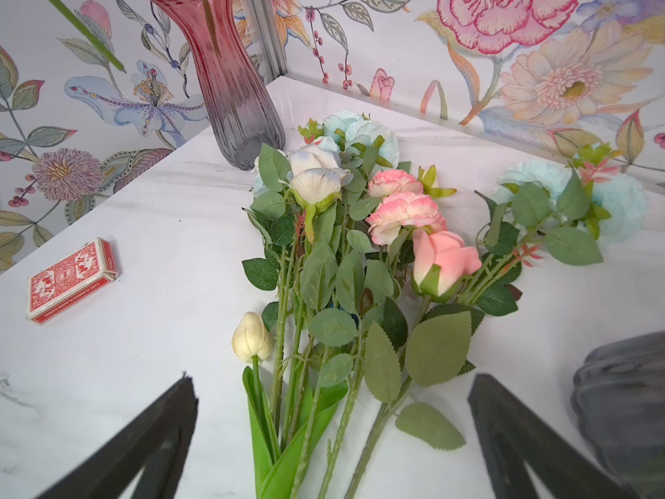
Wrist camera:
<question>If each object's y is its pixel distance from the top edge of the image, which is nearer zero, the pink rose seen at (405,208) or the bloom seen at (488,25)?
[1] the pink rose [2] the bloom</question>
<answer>2</answer>
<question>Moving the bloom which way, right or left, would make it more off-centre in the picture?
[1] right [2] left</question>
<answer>1</answer>
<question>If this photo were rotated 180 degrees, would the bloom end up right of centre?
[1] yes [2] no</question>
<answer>2</answer>
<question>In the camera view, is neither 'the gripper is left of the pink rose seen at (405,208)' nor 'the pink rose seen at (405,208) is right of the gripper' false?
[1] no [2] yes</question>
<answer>2</answer>
